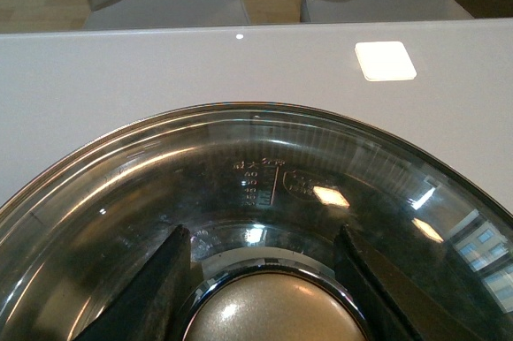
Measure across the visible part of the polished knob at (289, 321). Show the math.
Physical span ≈ 3.5 cm
Edges: (192, 321), (355, 321)
Span in the image = 355 - 192 = 163 px
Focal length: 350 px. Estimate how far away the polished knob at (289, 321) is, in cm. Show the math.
Depth = focal length · physical span / span in the image = 350 · 3.5 / 163 = 7.5 cm
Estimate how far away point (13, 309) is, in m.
0.142
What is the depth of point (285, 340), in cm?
7.2
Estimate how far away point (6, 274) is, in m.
0.141
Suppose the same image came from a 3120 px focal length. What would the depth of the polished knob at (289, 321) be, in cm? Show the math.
Depth = focal length · physical span / span in the image = 3120 · 3.5 / 163 = 67.0 cm
